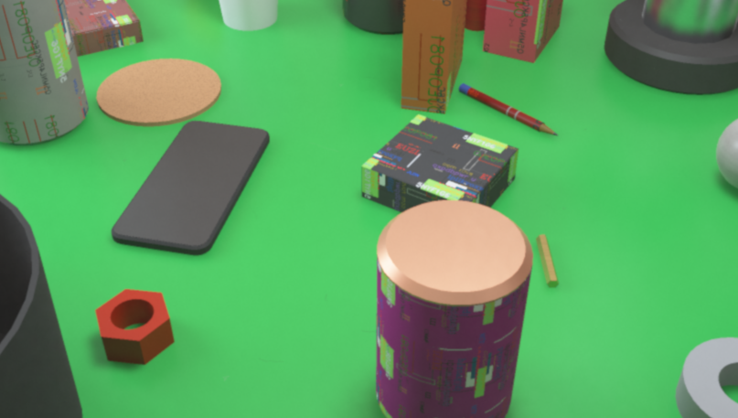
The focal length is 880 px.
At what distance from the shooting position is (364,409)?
478 mm

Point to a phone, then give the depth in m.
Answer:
[192, 188], 0.617 m

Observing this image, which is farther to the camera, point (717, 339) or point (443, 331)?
point (717, 339)

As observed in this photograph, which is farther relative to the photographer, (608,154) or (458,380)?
(608,154)

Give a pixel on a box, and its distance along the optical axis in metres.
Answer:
(438,167), 0.603 metres

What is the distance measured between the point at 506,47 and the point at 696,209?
0.790 feet

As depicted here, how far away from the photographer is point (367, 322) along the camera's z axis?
0.528 metres

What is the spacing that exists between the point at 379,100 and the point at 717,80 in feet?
0.909

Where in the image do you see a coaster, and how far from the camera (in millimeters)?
(159, 92), 724 millimeters

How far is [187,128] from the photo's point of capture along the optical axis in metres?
0.676

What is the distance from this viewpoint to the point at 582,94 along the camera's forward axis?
0.731 metres

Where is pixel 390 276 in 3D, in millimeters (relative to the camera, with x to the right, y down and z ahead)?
(10, 31, 405)

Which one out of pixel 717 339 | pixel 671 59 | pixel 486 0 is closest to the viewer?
pixel 717 339

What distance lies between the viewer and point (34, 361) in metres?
0.386

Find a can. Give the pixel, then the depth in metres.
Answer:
(450, 314), 0.395 metres

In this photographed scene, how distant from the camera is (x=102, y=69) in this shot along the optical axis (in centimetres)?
76.1

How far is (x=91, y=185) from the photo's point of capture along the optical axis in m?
0.634

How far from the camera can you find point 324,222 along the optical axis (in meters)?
0.601

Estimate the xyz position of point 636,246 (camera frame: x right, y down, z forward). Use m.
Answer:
(0.177, 0.025, 0.582)

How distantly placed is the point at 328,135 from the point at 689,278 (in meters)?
0.284

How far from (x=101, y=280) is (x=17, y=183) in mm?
131
